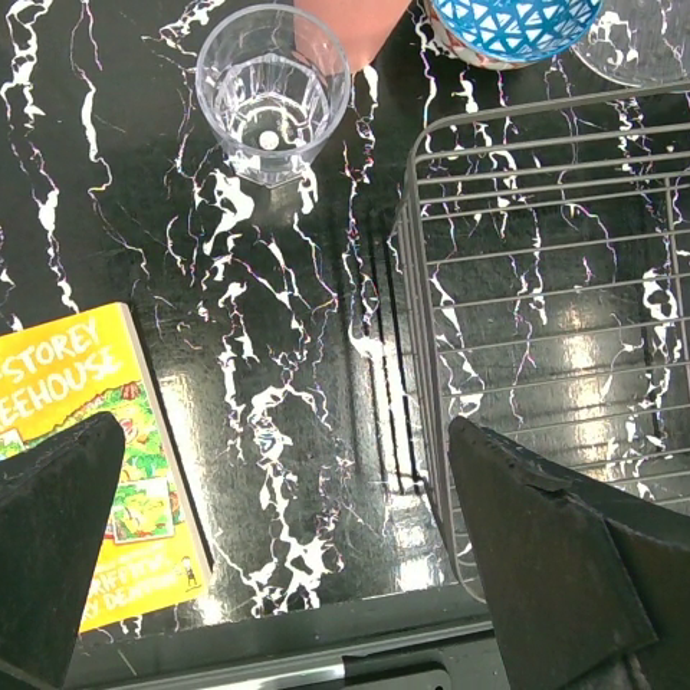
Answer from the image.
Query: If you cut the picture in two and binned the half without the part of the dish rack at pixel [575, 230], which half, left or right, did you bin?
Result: Left.
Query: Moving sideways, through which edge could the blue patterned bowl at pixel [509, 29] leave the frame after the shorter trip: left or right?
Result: Right.
